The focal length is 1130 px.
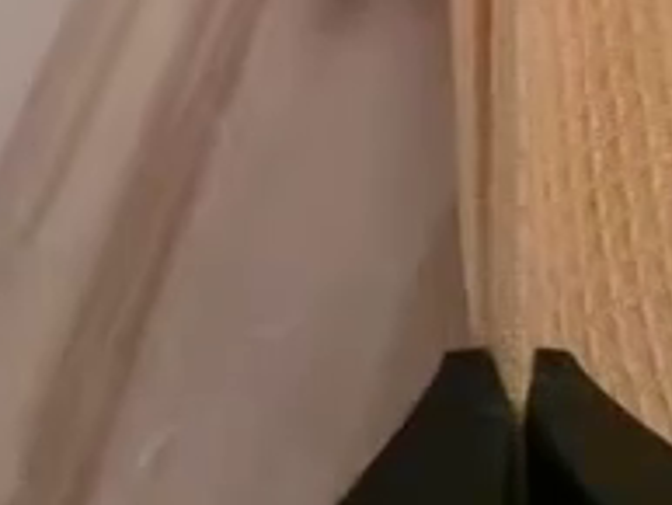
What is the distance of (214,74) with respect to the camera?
135mm

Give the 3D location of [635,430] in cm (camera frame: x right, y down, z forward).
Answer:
(2.3, 1.4, 8.7)

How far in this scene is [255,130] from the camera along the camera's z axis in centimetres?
13.4

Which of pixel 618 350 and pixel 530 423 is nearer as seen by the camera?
pixel 530 423

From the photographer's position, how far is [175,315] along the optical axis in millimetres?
133

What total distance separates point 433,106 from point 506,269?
2.1cm

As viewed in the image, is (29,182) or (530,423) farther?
(29,182)

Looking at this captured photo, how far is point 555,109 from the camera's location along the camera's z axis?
130 mm

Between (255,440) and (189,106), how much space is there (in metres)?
0.040

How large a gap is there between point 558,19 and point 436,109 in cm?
1.8

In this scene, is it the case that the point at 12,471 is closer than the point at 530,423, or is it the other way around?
the point at 530,423

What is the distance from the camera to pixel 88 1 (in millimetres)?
137

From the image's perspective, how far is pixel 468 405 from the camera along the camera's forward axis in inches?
3.65

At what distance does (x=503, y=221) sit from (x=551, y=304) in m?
0.011

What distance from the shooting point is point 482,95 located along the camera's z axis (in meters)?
0.132

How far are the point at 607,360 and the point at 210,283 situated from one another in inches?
1.81

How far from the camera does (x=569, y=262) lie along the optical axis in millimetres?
127

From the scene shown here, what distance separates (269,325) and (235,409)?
0.034 feet

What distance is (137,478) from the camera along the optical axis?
0.131 m

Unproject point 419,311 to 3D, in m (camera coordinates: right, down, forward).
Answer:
(0.010, 0.007, 0.131)

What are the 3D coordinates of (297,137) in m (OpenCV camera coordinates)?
(-0.004, -0.014, 0.134)
